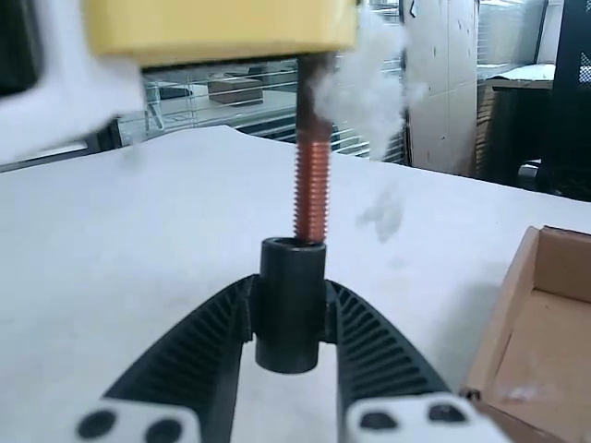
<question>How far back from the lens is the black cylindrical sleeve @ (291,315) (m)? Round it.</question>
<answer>0.12m, roughly.</answer>
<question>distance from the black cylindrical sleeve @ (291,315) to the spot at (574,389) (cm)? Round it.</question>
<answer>My estimate is 15cm.</answer>
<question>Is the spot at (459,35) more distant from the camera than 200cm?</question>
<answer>Nope</answer>
